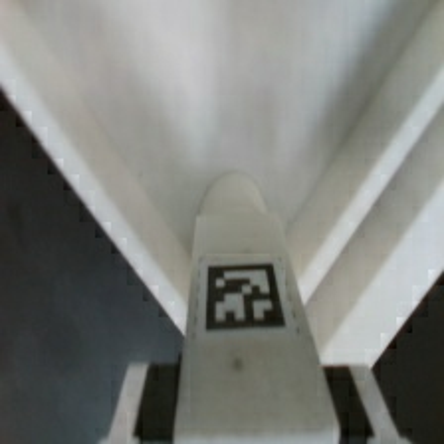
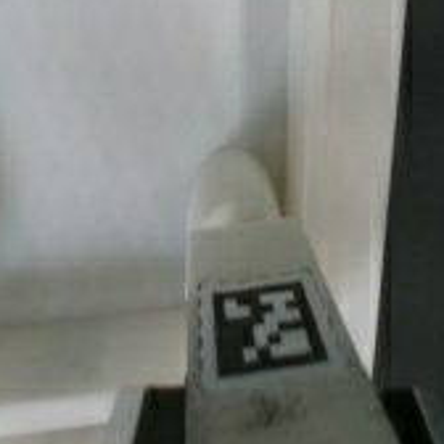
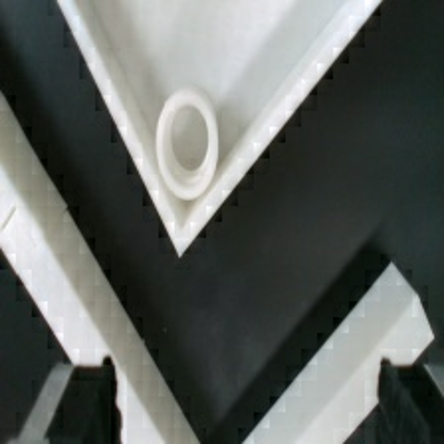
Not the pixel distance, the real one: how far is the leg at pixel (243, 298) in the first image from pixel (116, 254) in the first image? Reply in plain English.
distance from the leg at pixel (243, 298) in the first image to pixel (116, 254) in the first image is roughly 9.1 cm
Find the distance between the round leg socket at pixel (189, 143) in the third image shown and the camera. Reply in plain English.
The distance from the camera to the round leg socket at pixel (189, 143) in the third image shown comes out to 18.7 cm.
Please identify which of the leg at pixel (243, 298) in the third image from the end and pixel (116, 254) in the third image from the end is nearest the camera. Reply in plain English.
Looking at the leg at pixel (243, 298) in the third image from the end and pixel (116, 254) in the third image from the end, the camera sits closer to the leg at pixel (243, 298) in the third image from the end.
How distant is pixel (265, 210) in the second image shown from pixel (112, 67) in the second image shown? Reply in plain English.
The distance separating pixel (112, 67) in the second image shown and pixel (265, 210) in the second image shown is roughly 5.6 cm.
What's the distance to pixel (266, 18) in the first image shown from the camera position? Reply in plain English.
The estimated depth of pixel (266, 18) in the first image shown from the camera is 12.9 cm.
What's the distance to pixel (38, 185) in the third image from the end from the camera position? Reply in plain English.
The distance from the camera to pixel (38, 185) in the third image from the end is 13.9 cm.
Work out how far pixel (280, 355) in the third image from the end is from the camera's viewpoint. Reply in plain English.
The depth of pixel (280, 355) in the third image from the end is 6.6 cm.
